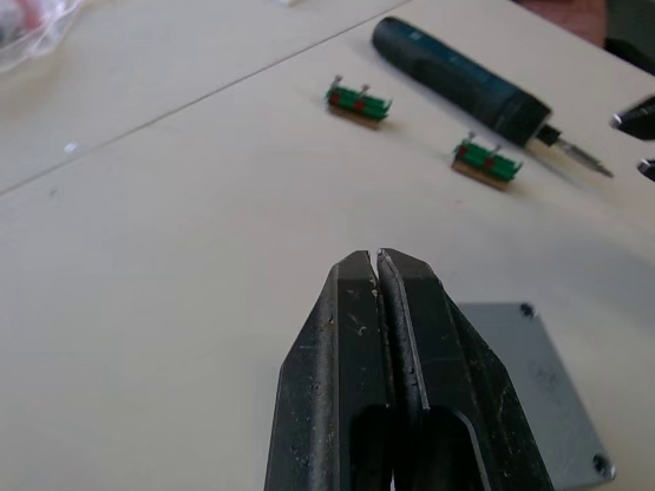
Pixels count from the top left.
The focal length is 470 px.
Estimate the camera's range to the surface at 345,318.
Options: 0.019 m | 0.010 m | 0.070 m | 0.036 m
0.070 m
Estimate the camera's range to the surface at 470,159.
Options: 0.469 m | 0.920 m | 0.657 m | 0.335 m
0.335 m
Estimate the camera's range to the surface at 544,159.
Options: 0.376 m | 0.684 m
0.376 m
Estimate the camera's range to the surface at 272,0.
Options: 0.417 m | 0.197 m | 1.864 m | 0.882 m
0.417 m
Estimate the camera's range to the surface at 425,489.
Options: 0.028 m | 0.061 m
0.061 m
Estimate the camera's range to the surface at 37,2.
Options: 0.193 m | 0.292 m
0.292 m
